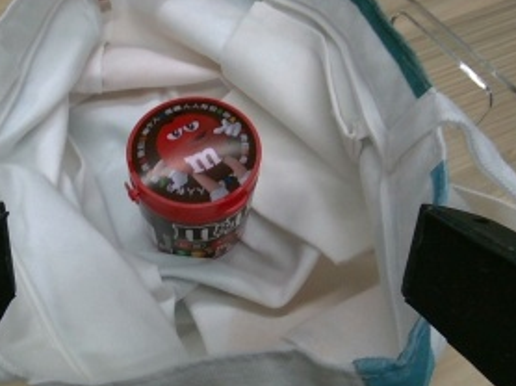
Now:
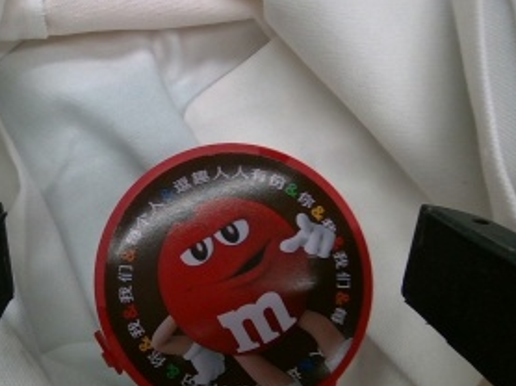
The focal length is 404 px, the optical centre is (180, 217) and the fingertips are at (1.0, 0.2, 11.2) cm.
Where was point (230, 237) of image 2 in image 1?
[189, 128]
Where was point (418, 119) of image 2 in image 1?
[305, 108]
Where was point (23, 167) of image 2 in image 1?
[83, 160]
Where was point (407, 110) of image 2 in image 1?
[297, 101]
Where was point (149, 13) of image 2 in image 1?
[159, 77]
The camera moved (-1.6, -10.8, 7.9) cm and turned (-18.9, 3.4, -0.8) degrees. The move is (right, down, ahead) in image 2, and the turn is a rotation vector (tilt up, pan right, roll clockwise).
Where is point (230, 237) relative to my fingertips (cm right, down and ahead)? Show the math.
Same point in image 1: (189, 128)
Lens distortion: small
Corrected for the turn = (189, 128) rotated by (18.9, -3.4, 0.8) degrees = (167, -29)
Shift in y = -29 - 237 = -266 px
Pixels from centre = -29 - 217 = -246 px
Depth = (focal length * move down - pixels from centre * move ahead) / shift = (404 * (-10.8) - (-246) * 7.9) / (-266) = (-4363.2 - (-1943.4)) / (-266) = -2419.8 / (-266) = 9.1 cm
Right of the camera = (x - centre x) * depth / focal length = (230 - 180) * 9.1 / 404 = 1.1 cm
Down from the camera = (y - centre y) * depth / focal length = (237 - 217) * 9.1 / 404 = 0.5 cm
Offset = (right, down, depth) - fingertips = (1.1, 0.5, 9.1) - (1.0, 0.2, 11.2) = (0.1, 0.3, -2.1) cm
Between the fingers? yes
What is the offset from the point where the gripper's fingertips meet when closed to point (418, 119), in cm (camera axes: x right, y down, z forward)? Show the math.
Same point in image 1: (305, 108)
Lens distortion: small
Corrected for the turn = (305, 108) rotated by (18.9, -3.4, 0.8) degrees = (300, -50)
Shift in y = -50 - 119 = -169 px
Pixels from centre = -50 - 217 = -267 px
Depth = (focal length * move down - pixels from centre * move ahead) / shift = (404 * (-10.8) - (-267) * 7.9) / (-169) = (-4363.2 - (-2109.3)) / (-169) = -2253.9 / (-169) = 13.3 cm
Right of the camera = (x - centre x) * depth / focal length = (418 - 180) * 13.3 / 404 = 7.8 cm
Down from the camera = (y - centre y) * depth / focal length = (119 - 217) * 13.3 / 404 = -3.2 cm
Offset = (right, down, depth) - fingertips = (7.8, -3.2, 13.3) - (1.0, 0.2, 11.2) = (6.8, -3.4, 2.1) cm
Between the fingers? no
